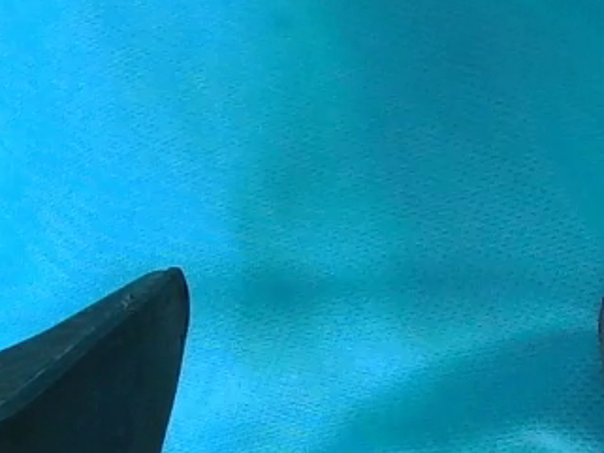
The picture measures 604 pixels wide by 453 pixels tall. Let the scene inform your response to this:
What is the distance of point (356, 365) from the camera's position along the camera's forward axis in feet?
0.578

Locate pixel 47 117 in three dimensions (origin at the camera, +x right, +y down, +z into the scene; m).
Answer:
(-0.055, -0.024, 0.188)

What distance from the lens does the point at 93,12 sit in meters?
0.173

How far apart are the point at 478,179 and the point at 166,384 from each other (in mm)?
68

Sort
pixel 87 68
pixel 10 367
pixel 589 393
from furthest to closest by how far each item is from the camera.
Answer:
pixel 87 68 → pixel 589 393 → pixel 10 367

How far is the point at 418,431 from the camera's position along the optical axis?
17.6cm

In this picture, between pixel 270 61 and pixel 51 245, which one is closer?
pixel 270 61

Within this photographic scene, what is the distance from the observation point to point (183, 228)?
0.183 meters

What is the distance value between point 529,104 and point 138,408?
84 mm

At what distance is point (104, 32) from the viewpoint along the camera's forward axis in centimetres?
17.3

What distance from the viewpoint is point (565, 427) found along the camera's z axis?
161mm

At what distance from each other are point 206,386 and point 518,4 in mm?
113

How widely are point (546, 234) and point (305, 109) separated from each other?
2.07 inches

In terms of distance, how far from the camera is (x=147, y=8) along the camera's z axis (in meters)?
0.167

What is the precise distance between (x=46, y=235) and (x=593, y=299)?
0.127m

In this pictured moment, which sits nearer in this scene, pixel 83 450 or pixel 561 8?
pixel 83 450

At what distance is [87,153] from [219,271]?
0.039 m

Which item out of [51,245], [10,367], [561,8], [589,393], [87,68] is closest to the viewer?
[10,367]

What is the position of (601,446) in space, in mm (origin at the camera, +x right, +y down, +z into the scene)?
(60, 44, 158)

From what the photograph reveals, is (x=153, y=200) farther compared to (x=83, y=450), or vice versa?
(x=153, y=200)

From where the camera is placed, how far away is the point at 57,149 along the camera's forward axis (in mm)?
190

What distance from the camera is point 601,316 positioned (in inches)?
5.81

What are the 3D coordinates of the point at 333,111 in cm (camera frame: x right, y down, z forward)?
(0.7, -2.2, 15.8)
